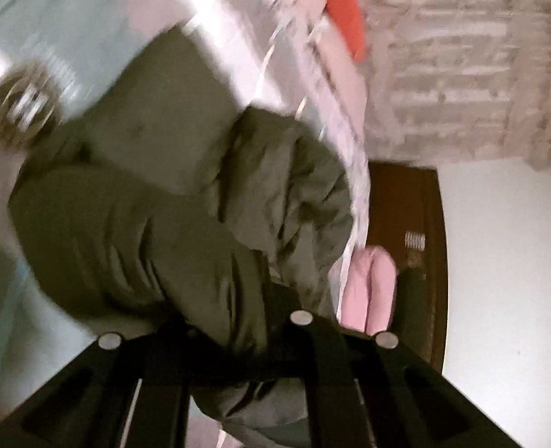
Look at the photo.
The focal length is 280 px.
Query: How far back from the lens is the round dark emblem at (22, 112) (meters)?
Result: about 0.130m
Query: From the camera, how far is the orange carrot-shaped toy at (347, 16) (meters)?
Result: about 1.021m
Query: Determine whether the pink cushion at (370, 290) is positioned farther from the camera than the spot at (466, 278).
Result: no
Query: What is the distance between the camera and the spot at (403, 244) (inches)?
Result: about 66.7in
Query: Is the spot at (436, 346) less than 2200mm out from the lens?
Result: yes
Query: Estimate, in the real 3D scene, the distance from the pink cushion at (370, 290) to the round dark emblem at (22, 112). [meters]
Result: about 1.274m
